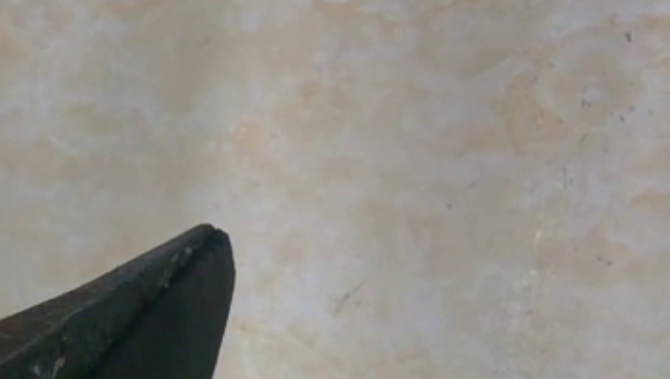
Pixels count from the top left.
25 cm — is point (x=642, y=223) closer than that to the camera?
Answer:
No.
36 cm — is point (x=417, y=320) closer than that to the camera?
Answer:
No.
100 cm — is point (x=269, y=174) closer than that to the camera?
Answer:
Yes.
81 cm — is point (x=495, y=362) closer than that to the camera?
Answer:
Yes.
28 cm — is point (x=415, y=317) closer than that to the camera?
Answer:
No.
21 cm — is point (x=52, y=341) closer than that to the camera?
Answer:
Yes.
